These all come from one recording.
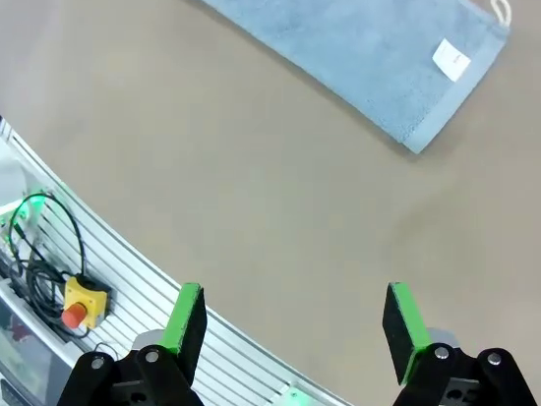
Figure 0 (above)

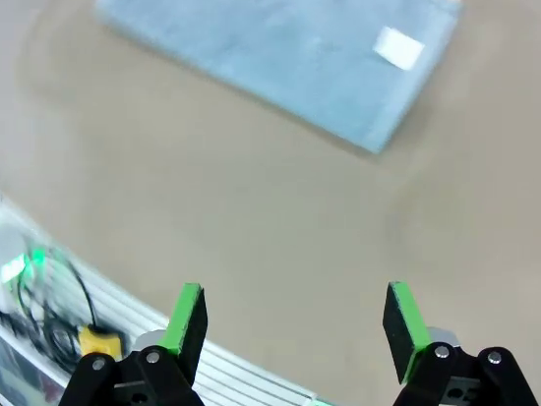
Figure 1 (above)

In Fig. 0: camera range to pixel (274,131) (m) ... 0.359
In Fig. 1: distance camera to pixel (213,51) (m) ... 0.336
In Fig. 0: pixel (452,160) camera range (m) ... 0.322
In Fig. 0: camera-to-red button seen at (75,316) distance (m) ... 0.541
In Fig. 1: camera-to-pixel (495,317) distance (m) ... 0.320
